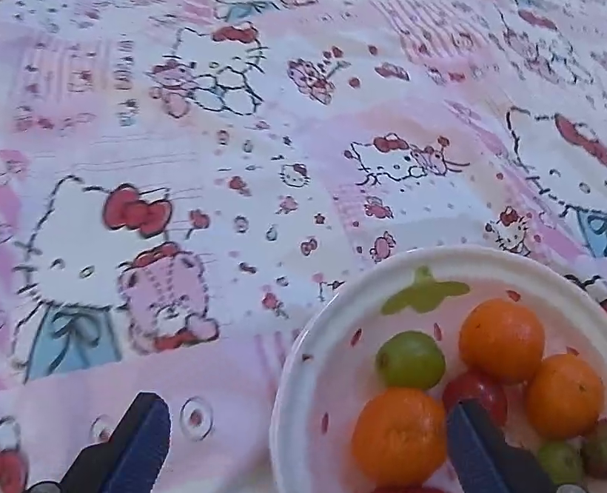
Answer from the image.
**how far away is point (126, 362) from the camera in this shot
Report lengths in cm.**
About 19.2 cm.

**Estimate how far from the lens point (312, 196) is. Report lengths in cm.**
About 26.3 cm.

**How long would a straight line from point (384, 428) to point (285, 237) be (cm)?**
About 11.4 cm.

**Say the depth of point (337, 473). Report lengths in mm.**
About 181 mm.

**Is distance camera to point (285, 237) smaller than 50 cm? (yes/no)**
Yes.

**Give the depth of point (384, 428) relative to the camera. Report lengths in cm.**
About 17.2 cm.

